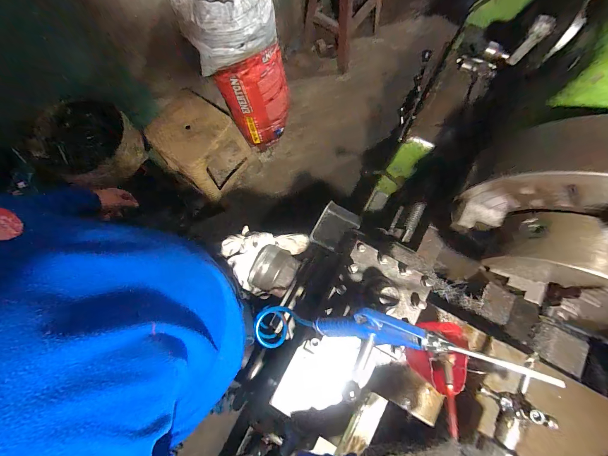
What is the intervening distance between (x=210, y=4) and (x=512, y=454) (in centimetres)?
141.7

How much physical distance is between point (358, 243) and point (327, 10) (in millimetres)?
1844

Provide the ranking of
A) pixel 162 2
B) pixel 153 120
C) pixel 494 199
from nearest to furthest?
pixel 494 199 → pixel 162 2 → pixel 153 120

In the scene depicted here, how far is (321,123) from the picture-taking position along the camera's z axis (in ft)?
5.82

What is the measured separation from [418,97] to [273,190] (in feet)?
3.13

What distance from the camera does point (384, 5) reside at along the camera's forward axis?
1.68 m

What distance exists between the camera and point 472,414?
556mm

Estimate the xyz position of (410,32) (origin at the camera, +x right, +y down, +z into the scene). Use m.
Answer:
(0.679, -1.251, 1.757)

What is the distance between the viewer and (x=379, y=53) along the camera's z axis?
5.990ft

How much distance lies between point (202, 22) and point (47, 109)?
59.1 centimetres

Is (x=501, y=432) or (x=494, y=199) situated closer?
(x=501, y=432)

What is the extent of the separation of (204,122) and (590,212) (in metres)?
1.25

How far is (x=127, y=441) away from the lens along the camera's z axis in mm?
209

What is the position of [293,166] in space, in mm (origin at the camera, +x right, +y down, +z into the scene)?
(-62, -370, 1668)

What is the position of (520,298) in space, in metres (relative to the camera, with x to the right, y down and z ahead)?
(0.615, 0.199, 0.781)

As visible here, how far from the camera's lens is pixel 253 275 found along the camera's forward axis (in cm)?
63.9

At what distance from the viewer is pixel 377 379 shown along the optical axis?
588mm

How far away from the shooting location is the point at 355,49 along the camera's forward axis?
6.027 ft

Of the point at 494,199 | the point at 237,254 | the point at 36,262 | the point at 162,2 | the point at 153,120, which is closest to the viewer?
the point at 36,262

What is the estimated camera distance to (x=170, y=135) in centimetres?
119.2

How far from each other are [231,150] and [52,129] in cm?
88.8

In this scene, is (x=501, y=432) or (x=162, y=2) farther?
(x=162, y=2)

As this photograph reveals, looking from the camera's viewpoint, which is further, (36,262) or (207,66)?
(207,66)
